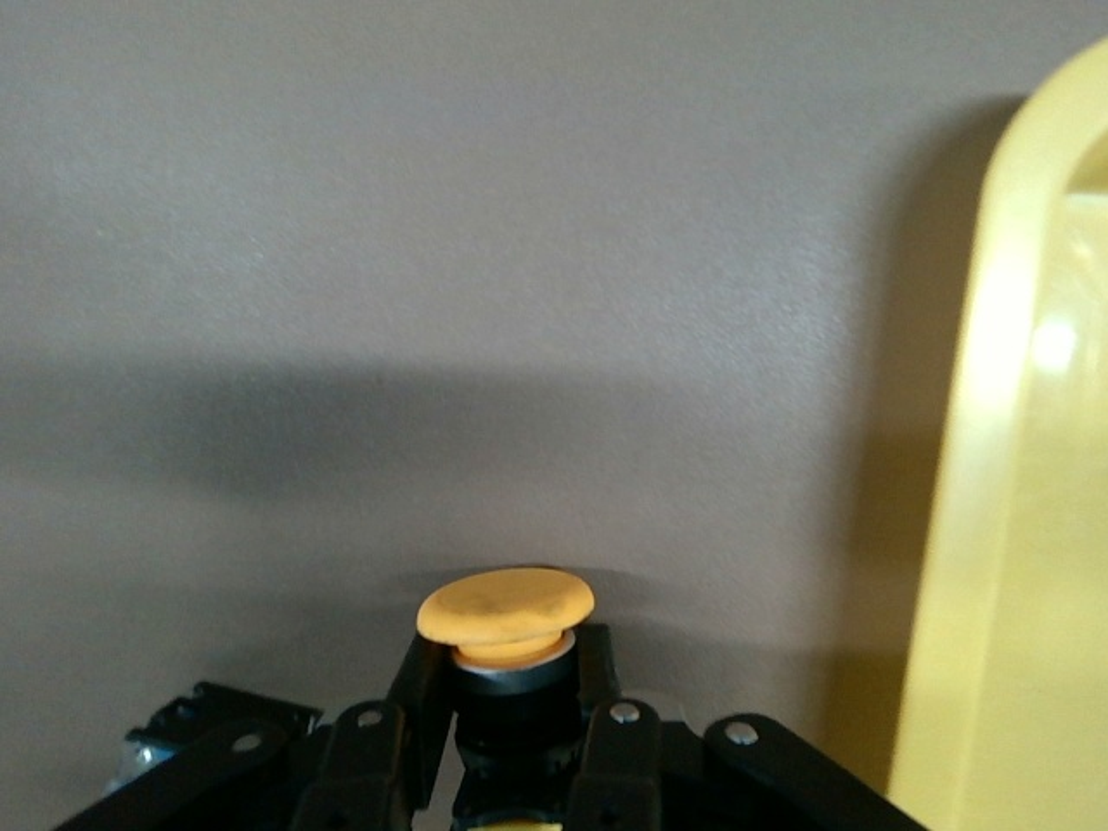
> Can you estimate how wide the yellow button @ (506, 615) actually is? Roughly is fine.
Somewhere near 4 cm.
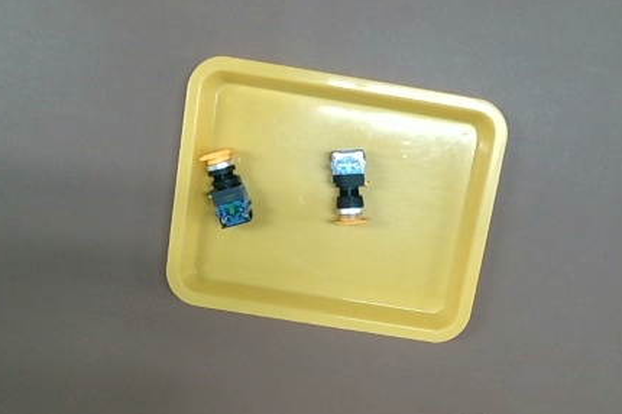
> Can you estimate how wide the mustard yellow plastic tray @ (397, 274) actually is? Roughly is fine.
Somewhere near 33 cm.
